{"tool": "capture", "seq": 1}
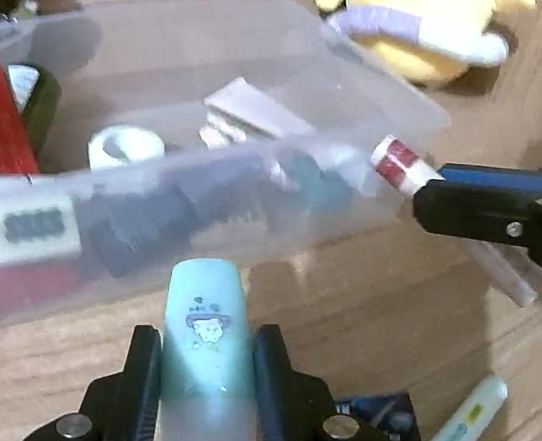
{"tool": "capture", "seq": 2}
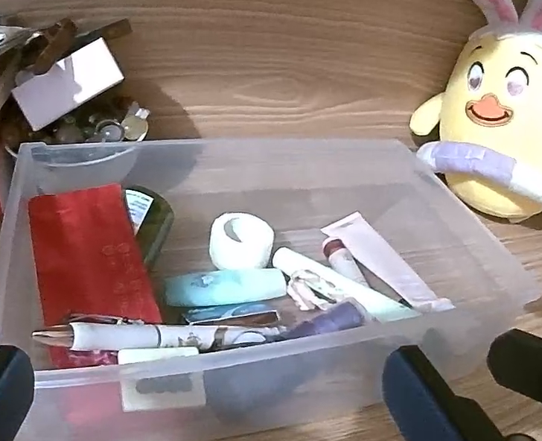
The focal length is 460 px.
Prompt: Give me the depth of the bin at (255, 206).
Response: 0.317 m

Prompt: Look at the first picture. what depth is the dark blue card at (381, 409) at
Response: 0.170 m

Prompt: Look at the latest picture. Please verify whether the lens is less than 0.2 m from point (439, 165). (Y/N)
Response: N

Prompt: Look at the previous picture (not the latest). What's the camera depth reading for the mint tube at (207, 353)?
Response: 0.116 m

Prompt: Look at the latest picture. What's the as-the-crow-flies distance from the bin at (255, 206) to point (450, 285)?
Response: 0.143 m

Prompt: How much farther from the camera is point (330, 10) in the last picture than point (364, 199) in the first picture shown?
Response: 0.146 m

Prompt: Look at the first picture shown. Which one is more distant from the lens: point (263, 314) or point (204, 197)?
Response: point (263, 314)

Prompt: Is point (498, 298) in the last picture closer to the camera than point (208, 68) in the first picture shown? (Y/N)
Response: Y

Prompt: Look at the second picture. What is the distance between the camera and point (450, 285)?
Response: 0.278 m

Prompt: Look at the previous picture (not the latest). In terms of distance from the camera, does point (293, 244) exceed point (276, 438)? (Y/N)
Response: Y

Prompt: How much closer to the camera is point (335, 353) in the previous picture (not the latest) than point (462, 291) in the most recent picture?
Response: 0.074 m

